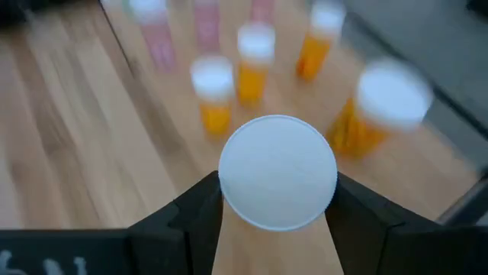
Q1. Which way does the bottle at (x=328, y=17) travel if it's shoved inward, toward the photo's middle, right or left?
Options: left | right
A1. left

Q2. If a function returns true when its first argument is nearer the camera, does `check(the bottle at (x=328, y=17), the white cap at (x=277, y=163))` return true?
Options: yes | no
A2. no

